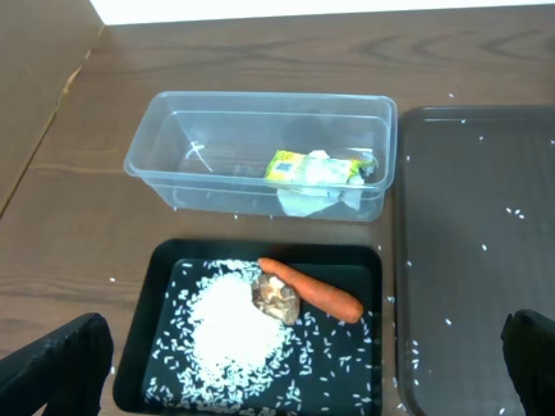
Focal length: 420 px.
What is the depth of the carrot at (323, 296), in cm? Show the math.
Real span ≈ 13.0 cm
Edge pixels: (260, 264), (361, 315)
Span in pixels = sqrt((361 - 260)^2 + (315 - 264)^2) = 113 px
Distance from the camera = focal length * real span / span in pixels = 420 * 13.0 / 113 = 48.3 cm
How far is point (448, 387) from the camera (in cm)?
41.4
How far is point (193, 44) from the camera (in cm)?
75.7
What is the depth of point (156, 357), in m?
0.464
